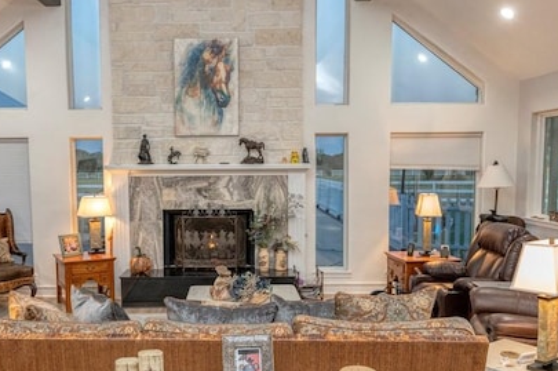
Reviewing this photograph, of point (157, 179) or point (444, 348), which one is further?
point (157, 179)

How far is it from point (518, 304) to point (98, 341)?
10.3 ft

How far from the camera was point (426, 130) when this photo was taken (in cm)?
662

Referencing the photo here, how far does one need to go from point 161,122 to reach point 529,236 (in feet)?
13.6

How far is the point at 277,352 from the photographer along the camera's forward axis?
2.35 meters

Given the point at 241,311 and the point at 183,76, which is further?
the point at 183,76

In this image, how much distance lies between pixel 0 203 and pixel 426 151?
5.51m

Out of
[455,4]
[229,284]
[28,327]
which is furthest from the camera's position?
[455,4]

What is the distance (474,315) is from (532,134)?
3322mm

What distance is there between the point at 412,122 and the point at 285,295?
295 cm

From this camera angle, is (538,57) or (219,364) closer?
(219,364)

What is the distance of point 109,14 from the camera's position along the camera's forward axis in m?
6.07

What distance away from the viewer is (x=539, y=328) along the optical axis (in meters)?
2.95

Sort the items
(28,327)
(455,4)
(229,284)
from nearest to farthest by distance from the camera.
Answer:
(28,327) < (229,284) < (455,4)

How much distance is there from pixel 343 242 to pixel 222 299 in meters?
2.79

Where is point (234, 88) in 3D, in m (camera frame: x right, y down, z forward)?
(-0.55, -1.17, 6.21)

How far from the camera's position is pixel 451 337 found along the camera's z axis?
240 cm

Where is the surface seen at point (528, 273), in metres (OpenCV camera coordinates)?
(1.34, 0.48, 2.91)

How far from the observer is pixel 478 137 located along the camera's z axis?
679 cm

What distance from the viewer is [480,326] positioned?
3791 millimetres

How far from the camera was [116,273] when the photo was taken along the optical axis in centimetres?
618

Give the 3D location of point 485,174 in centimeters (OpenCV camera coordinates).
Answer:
(242, -12, 634)

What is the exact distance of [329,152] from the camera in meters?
6.61
